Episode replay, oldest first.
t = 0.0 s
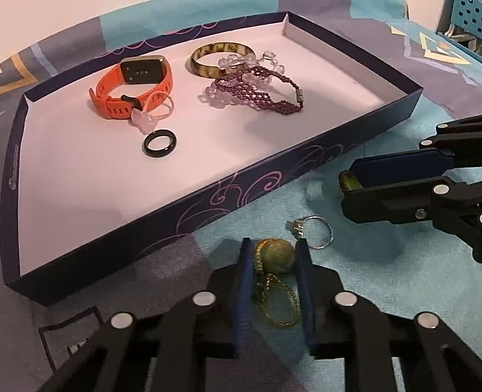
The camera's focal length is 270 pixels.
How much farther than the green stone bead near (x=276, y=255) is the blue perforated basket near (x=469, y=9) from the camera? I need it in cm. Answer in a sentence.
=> The blue perforated basket near (x=469, y=9) is 32 centimetres farther back.
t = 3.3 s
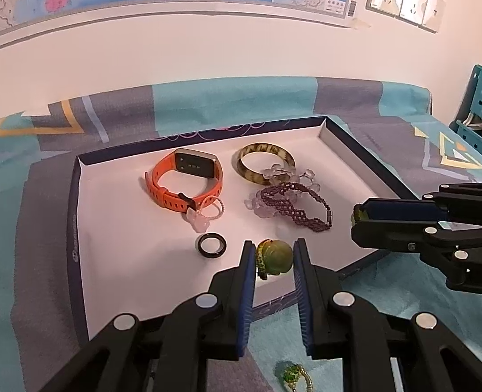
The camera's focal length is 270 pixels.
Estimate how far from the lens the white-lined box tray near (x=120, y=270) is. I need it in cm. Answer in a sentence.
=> It's roughly 18 centimetres from the lens.
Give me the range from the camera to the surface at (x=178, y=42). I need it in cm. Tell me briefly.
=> 30 centimetres or so.
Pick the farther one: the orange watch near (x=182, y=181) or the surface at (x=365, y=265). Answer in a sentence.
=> That's the orange watch near (x=182, y=181).
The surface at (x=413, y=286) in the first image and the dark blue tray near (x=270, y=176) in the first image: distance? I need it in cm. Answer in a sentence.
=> I'd say 10 centimetres.
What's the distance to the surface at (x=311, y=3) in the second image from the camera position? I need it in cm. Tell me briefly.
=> Estimated at 31 centimetres.
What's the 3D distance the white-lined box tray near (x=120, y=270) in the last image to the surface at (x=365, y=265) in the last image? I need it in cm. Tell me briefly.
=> Roughly 19 centimetres in a straight line.
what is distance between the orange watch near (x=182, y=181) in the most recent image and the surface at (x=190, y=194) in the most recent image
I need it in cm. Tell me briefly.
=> Looks like 2 centimetres.
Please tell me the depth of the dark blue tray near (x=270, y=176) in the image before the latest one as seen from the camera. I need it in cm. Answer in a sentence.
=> That's 14 centimetres.
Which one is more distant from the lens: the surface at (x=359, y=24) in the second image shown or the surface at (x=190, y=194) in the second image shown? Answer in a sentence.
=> The surface at (x=359, y=24) in the second image shown is the more distant one.
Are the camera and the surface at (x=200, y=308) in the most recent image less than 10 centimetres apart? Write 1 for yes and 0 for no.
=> 1
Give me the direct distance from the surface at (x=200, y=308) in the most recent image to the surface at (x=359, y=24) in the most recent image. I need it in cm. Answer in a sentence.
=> I'd say 48 centimetres.
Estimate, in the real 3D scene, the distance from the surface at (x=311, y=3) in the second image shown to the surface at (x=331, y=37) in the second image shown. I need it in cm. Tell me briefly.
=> Somewhere around 7 centimetres.
